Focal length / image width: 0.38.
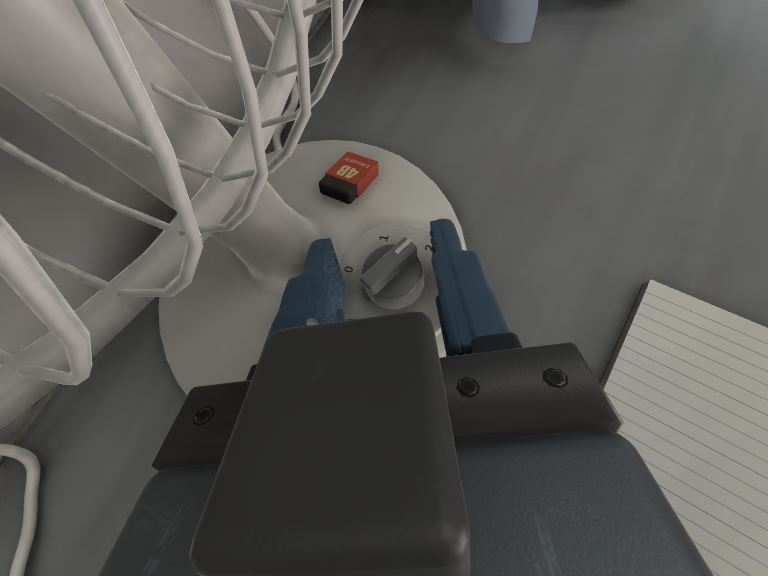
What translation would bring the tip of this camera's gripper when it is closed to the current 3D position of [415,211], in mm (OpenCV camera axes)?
(20, -31, 40)

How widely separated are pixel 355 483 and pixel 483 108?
0.272 metres

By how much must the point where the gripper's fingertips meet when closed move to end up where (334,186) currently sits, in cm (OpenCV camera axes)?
(-3.0, -4.3, 3.1)

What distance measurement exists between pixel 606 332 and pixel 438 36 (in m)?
0.272

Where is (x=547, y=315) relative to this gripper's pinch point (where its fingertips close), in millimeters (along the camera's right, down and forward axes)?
(97, 34, 29)

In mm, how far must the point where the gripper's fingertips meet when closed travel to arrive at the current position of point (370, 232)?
28

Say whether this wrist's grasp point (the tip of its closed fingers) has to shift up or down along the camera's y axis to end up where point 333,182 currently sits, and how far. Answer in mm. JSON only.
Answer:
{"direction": "up", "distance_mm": 46}

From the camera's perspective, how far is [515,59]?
0.824 feet

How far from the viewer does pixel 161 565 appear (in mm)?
52

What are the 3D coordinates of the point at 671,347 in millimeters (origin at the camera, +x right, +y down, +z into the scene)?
(151, 31, 165)

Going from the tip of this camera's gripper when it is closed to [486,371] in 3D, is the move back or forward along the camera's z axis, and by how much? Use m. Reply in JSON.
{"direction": "back", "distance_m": 0.088}

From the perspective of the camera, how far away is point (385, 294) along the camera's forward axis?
15.1cm

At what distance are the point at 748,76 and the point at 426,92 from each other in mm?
220

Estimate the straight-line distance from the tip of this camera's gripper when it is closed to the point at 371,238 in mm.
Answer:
25

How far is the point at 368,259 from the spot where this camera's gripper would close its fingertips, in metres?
0.009

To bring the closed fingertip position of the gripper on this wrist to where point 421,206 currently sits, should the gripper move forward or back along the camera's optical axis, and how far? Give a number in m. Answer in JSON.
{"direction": "forward", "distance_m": 0.042}

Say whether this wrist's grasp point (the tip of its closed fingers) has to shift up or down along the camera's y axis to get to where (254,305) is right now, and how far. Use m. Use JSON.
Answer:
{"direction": "down", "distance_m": 0.027}

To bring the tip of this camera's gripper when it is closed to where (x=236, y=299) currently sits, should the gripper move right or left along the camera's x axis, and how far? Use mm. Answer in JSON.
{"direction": "left", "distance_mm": 86}

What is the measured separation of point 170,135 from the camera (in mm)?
85

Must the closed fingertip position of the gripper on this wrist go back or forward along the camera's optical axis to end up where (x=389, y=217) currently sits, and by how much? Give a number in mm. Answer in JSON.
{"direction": "forward", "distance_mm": 36}
